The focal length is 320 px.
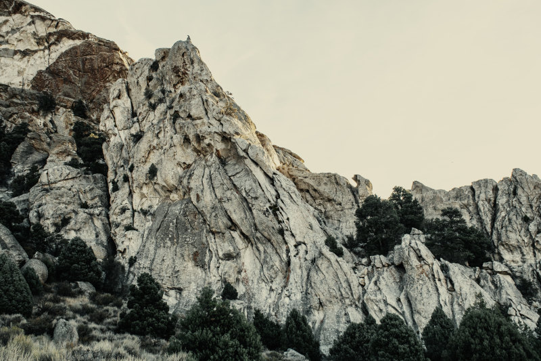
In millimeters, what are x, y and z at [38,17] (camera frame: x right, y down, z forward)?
(-52696, -36926, 71938)

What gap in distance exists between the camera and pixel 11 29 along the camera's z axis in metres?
70.6

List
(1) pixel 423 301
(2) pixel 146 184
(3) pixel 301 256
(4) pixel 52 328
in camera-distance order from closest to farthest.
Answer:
(4) pixel 52 328 < (1) pixel 423 301 < (3) pixel 301 256 < (2) pixel 146 184

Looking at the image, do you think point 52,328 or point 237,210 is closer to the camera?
point 52,328

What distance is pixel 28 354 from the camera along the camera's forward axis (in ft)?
33.9

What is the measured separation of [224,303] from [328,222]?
31.5 m

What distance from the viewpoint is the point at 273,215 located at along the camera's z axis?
36.5 m

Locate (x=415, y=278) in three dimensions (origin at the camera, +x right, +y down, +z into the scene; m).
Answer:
(13.79, 9.32, 30.06)

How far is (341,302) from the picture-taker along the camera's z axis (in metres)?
29.7

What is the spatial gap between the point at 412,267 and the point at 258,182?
62.9ft

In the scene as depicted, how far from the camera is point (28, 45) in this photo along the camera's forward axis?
6912cm

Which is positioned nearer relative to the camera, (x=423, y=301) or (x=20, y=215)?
(x=423, y=301)

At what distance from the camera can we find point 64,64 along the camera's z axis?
223ft

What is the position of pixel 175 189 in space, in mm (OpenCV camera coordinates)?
(-12452, 1152, 41438)

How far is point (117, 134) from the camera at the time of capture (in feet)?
167

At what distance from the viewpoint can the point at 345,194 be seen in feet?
163

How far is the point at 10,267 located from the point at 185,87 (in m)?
33.7

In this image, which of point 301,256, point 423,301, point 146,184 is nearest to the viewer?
point 423,301

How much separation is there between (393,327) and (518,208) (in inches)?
1202

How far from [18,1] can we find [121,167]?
58.1 metres

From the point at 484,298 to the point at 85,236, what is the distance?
141 ft

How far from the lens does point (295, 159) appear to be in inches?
2388

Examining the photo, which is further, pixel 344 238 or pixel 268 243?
pixel 344 238
